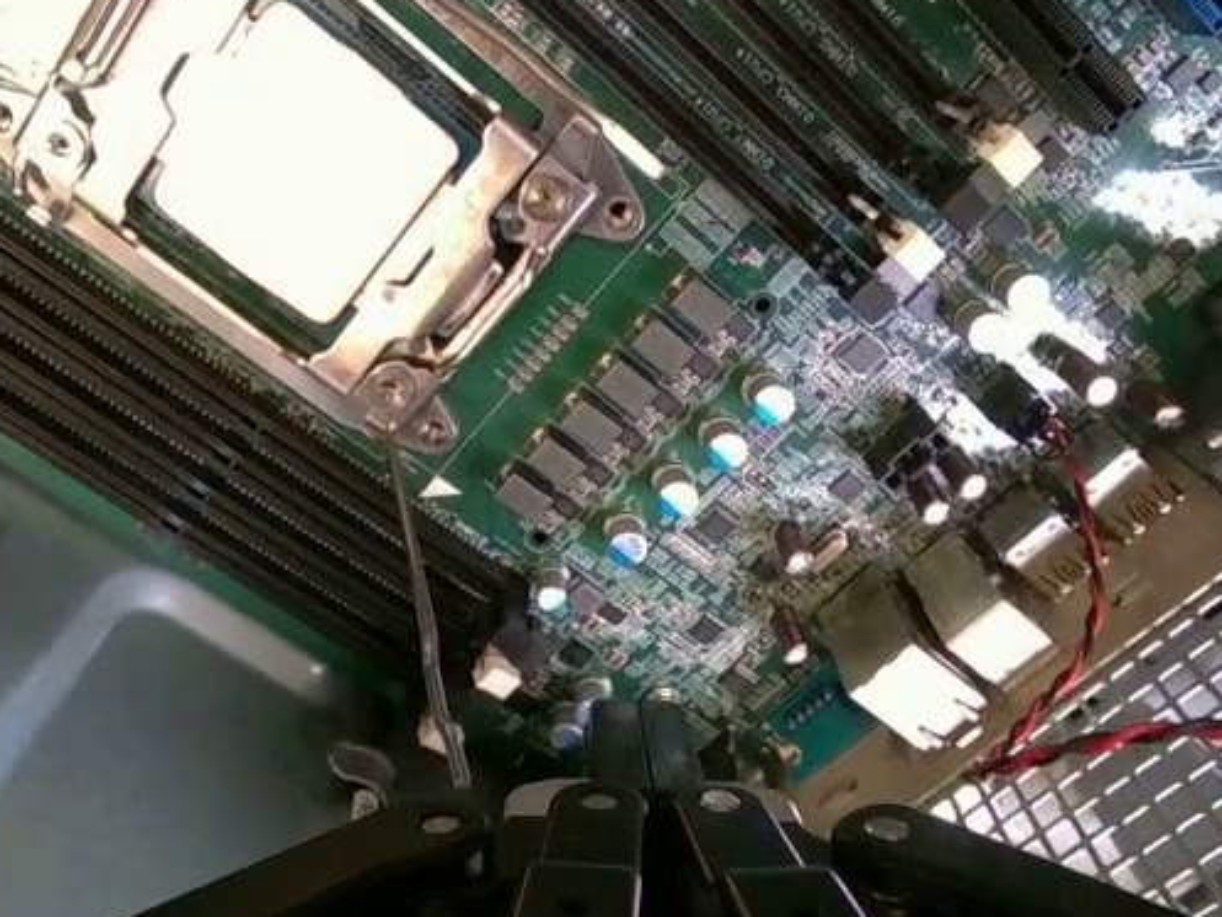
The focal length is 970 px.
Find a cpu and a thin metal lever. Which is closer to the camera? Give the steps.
Cpu: pixel (301, 153), depth ~ 16.3 cm
Thin metal lever: pixel (421, 606), depth ~ 19.4 cm
Depths: 16.3 < 19.4
Answer: cpu
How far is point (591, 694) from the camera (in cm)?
22.3
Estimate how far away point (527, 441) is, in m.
0.195
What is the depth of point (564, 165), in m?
0.167
